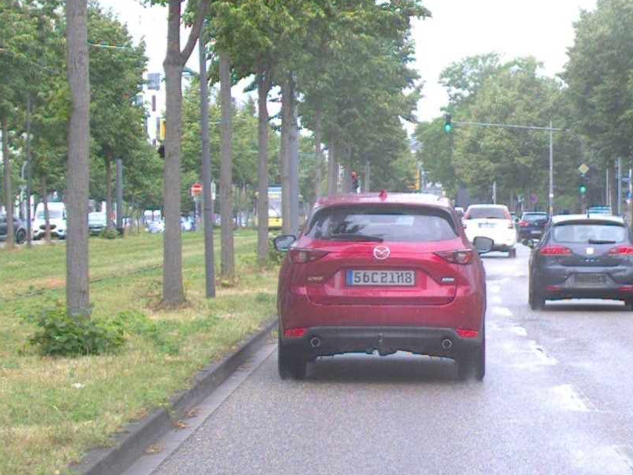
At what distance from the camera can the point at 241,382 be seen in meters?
22.7

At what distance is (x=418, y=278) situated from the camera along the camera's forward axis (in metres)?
22.5

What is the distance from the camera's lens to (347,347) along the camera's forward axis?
73.8 ft

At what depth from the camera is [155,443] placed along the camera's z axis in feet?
52.7

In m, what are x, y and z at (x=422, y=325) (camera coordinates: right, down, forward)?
(0.89, 0.73, 22.32)

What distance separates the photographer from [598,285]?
39294 millimetres

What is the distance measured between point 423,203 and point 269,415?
371 cm

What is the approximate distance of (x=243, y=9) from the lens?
42090 mm

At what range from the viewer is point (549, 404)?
2090 cm

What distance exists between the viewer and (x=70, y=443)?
14.9m

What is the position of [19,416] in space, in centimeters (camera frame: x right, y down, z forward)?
(-193, 115, 1739)

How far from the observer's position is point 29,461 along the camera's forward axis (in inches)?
547

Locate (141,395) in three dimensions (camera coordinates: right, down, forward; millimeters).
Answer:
(-1207, 1084, 18519)
